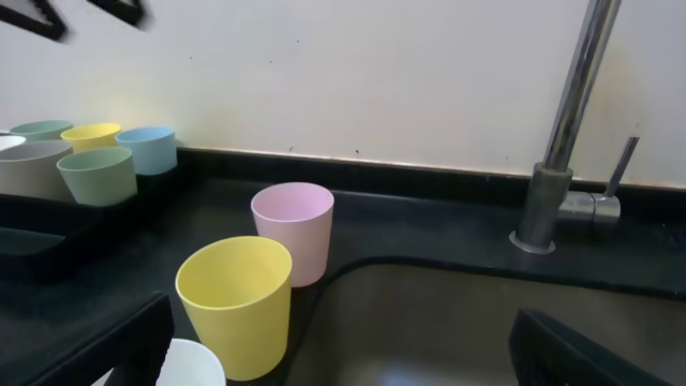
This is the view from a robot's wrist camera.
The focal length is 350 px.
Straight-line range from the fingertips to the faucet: 33.9 centimetres.
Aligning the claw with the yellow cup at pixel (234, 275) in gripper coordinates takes 8.7 centimetres to the left and 10.8 centimetres down.
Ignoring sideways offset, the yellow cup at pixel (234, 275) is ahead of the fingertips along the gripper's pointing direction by 14.1 centimetres.
